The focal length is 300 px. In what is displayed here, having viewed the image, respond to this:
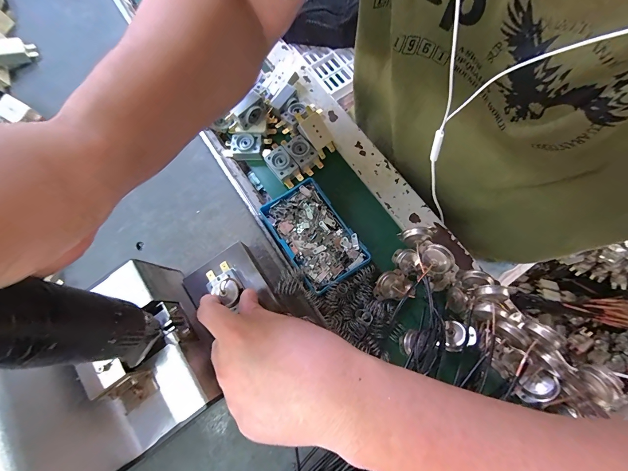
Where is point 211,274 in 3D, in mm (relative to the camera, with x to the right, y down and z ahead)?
(-96, 37, 279)

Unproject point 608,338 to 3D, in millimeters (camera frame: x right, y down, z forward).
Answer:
(677, 236, 681)

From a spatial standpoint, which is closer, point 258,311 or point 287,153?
point 258,311

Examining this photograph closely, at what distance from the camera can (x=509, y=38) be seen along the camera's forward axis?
19.4cm

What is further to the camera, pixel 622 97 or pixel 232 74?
pixel 232 74

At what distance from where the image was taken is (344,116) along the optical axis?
0.377 m

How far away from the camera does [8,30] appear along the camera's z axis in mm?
415

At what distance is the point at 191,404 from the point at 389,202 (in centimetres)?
26.6

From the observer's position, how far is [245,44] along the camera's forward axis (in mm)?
233

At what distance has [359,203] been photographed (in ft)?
1.121

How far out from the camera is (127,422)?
0.652 ft

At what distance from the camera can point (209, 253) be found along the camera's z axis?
0.311 metres

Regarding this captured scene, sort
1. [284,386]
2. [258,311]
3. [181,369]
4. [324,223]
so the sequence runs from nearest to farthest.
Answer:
1. [284,386]
2. [181,369]
3. [258,311]
4. [324,223]

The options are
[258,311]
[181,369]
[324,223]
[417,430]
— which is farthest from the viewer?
[324,223]

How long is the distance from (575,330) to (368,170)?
72.7cm

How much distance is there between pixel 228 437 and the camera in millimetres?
262

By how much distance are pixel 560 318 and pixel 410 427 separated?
82.8 centimetres

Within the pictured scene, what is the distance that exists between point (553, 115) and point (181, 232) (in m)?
0.333

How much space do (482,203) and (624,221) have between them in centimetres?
12.1

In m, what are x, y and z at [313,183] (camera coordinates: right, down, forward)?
(-0.001, -0.058, 0.331)

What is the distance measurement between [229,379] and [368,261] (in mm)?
172

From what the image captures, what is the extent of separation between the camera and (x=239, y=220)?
318 mm
